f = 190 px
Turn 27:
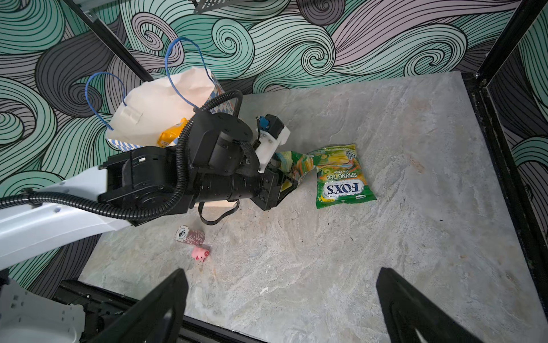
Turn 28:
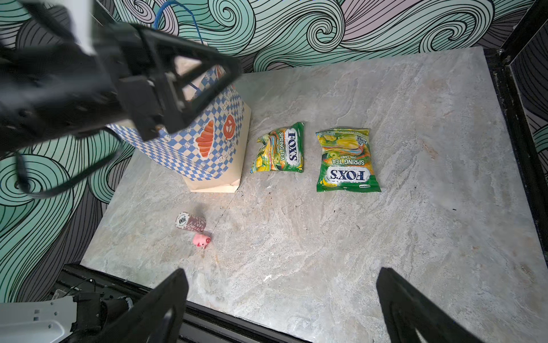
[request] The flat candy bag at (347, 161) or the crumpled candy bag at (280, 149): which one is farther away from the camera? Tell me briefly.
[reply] The more distant is the crumpled candy bag.
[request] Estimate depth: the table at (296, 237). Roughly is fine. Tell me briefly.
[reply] Approximately 45 centimeters.
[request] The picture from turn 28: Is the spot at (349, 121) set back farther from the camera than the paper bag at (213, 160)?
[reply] yes
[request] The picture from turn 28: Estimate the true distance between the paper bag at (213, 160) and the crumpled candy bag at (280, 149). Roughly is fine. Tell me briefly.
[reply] Close to 17 centimeters.
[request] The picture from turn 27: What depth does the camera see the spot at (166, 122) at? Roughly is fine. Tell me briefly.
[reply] Depth: 58 centimeters.
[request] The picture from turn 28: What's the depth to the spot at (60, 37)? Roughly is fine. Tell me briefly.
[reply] Its depth is about 12 centimeters.
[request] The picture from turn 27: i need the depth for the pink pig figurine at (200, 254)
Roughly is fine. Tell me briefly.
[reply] It's roughly 50 centimeters from the lens.
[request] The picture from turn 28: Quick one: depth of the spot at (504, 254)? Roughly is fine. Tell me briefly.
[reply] It's about 35 centimeters away.
